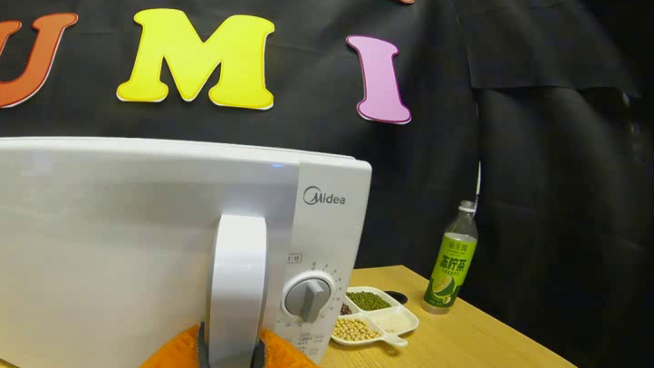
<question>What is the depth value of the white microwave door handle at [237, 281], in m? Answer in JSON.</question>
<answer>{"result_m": 0.094}</answer>
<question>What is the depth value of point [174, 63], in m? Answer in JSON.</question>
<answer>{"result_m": 0.491}</answer>
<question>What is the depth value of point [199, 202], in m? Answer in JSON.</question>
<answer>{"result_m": 0.111}</answer>
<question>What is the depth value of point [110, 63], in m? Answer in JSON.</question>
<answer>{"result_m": 0.423}</answer>
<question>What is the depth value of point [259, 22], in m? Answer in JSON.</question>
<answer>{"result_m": 0.568}</answer>
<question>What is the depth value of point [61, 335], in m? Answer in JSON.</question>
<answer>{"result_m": 0.089}</answer>
